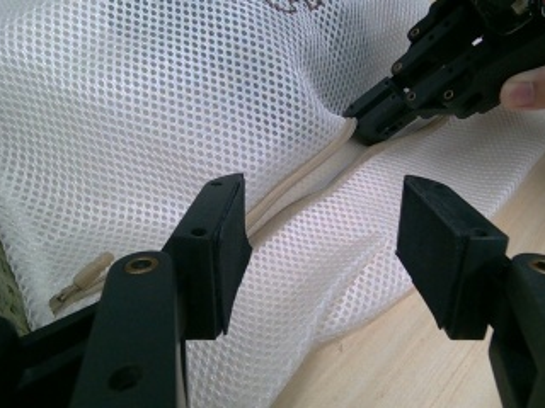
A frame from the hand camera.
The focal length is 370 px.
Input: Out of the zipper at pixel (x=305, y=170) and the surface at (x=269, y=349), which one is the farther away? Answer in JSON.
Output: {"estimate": "zipper at pixel (x=305, y=170)"}
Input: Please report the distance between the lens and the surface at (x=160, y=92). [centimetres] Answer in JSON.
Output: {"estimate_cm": 18.3}
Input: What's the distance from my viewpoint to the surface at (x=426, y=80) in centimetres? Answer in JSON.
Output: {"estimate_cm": 19.6}
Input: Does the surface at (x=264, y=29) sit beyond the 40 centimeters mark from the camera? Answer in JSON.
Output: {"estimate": false}
